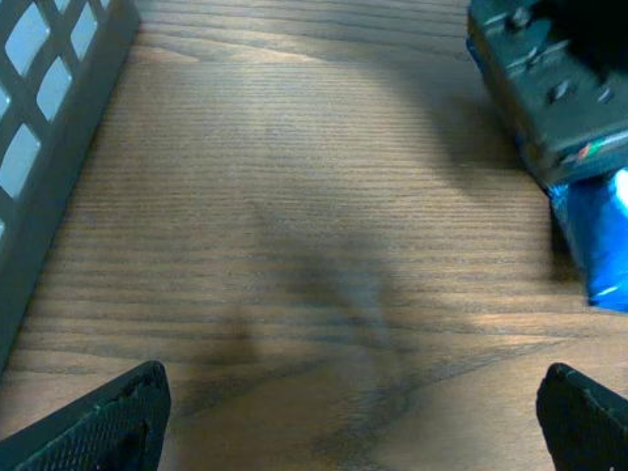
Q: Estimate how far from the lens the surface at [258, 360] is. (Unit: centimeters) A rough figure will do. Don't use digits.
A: Eighteen centimetres
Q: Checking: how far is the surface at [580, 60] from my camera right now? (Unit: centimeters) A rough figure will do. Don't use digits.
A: Twelve centimetres
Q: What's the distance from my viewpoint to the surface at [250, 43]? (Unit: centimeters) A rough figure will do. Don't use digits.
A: Twenty-seven centimetres
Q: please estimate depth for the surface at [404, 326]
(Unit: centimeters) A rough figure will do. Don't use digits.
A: Eighteen centimetres
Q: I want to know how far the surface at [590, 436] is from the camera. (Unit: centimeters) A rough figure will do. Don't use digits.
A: Seven centimetres
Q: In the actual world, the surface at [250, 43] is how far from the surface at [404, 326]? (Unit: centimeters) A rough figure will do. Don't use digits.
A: Twenty centimetres
